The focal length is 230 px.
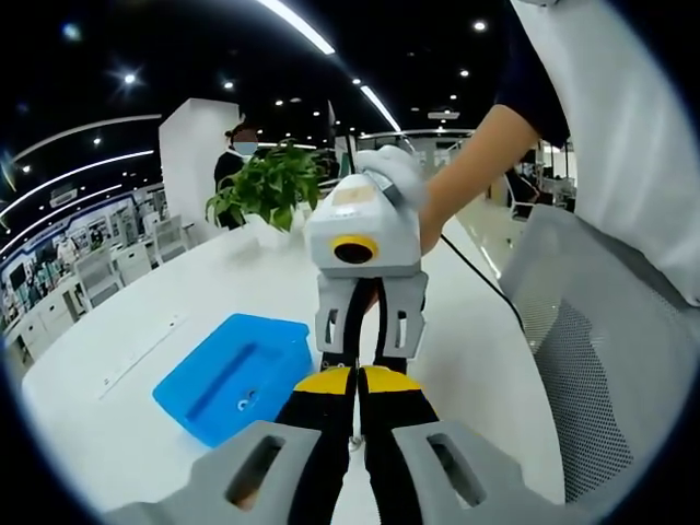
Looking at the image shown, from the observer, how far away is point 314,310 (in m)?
0.365

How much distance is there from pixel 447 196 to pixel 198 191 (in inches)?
120.84

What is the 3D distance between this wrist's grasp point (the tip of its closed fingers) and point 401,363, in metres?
0.041

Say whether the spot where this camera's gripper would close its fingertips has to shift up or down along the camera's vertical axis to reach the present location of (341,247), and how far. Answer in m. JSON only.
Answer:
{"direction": "up", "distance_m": 0.067}

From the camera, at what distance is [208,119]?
228.3 centimetres

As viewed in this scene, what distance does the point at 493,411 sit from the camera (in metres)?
0.153

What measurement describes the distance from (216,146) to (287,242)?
9.515 feet

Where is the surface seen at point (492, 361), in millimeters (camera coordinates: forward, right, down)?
(210, 156, 111)

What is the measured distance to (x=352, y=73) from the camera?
113.57 inches

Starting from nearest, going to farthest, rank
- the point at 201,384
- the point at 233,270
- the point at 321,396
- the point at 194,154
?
the point at 321,396 < the point at 201,384 < the point at 233,270 < the point at 194,154

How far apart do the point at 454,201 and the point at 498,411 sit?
20.9 centimetres

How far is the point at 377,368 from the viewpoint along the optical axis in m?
0.109

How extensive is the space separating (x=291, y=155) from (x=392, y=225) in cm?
66.6

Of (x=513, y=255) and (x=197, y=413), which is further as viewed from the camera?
(x=513, y=255)

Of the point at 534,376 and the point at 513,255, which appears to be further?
the point at 513,255

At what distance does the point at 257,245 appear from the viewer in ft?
2.588

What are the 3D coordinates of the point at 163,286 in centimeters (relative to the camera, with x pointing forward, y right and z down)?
(53.1, -59.3, 7.1)

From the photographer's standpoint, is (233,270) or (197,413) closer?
(197,413)

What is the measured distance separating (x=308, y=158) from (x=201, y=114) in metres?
3.000

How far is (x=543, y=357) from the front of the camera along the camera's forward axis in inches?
8.44

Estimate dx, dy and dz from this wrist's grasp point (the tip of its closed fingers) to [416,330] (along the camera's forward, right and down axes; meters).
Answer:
(0.033, 0.038, -0.013)

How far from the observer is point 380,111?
4255mm

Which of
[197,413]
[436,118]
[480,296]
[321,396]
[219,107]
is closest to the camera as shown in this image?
[321,396]

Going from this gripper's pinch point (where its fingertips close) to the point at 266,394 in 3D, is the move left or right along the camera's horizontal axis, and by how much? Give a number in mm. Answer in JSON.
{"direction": "left", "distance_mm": 81}

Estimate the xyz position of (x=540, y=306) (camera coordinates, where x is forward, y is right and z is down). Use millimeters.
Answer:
(264, 283, 67)

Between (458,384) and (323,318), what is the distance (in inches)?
6.13

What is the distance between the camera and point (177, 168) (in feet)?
7.546
